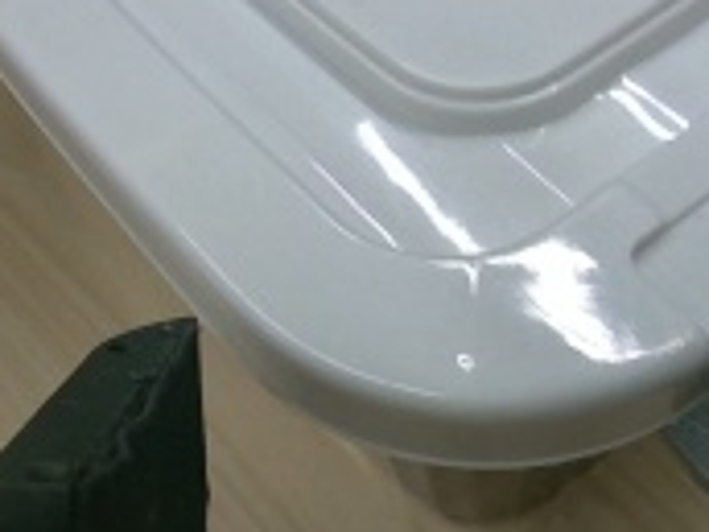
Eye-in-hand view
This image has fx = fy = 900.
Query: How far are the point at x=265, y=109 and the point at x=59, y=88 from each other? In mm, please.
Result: 29 millimeters
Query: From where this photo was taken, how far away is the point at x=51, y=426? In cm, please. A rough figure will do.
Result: 8 centimeters
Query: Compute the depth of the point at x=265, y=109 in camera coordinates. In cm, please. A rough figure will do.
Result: 13 centimeters
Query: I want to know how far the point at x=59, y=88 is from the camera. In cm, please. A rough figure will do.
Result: 13 centimeters
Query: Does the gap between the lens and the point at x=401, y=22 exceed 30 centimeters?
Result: no
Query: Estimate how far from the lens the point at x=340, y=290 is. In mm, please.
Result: 101 millimeters
